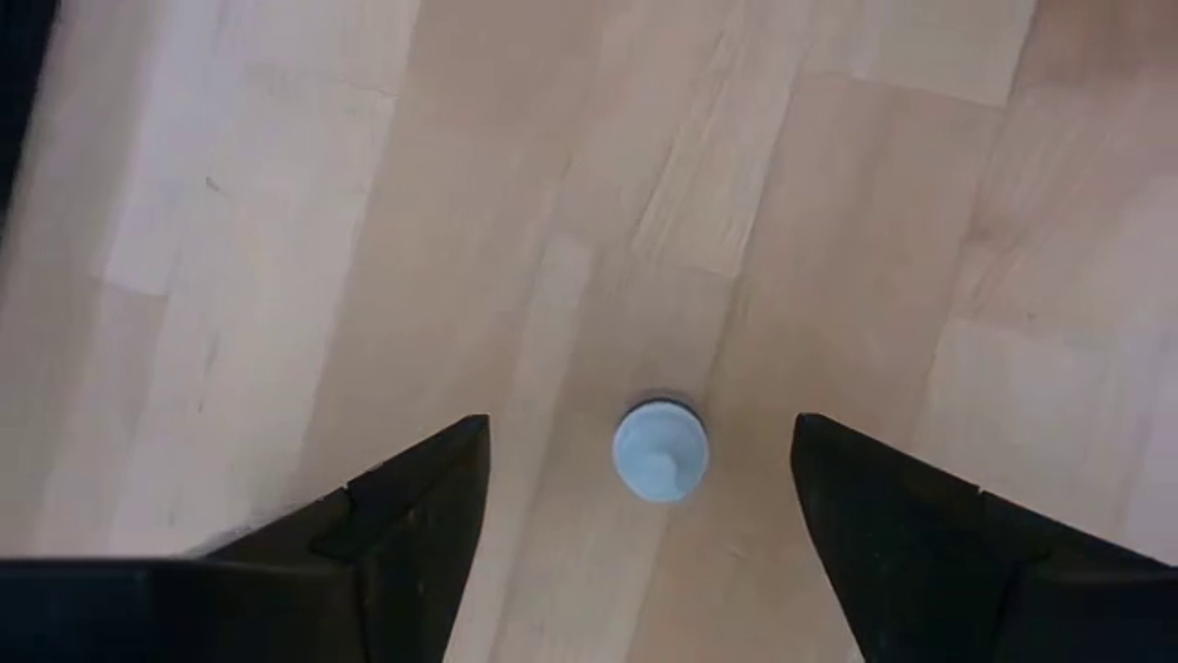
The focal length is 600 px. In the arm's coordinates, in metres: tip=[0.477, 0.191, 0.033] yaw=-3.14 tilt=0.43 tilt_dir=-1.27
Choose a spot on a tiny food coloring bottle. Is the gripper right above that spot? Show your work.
Tiny food coloring bottle: pixel (661, 452)
Spot straight below the gripper: (649, 441)
Error right in the picture ≈ 0.003 m
Error up in the picture ≈ -0.002 m
Picture right, in the arm's axes = (cos(yaw), sin(yaw)) = (cos(-3.14), sin(-3.14)) = (-1.000, -0.002)
Picture up, in the arm's axes = (-sin(yaw), cos(yaw)) = (0.002, -1.000)
Move = error right × picture right + error up × picture up = 0.003 × (-1.000, -0.002) + (-0.002) × (0.002, -1.000) = (-0.003, 0.002) m
Target = tip + move = (0.477, 0.191) + (-0.003, 0.002) = (0.474, 0.193) m
Distance to move = √((-0.003)² + 0.002²) = 0.004 m
Lined up (within 0.02 m)? 0.004 < 0.02, so yes
